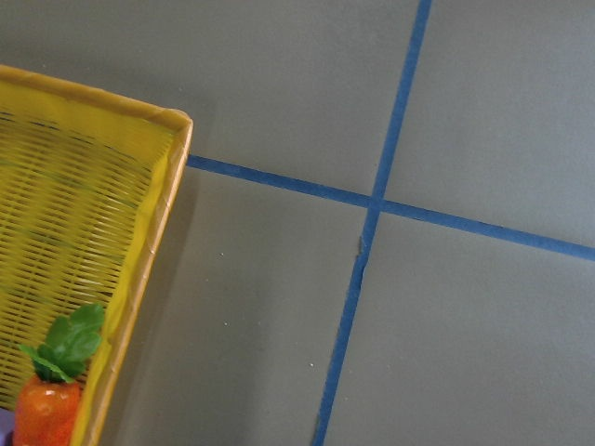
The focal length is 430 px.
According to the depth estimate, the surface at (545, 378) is 14 in from the camera.
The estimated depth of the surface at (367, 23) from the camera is 14 in.
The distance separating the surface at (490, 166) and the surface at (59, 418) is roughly 15 in.
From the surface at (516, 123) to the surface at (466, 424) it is 10 in.
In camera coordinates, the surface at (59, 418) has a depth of 12 in.
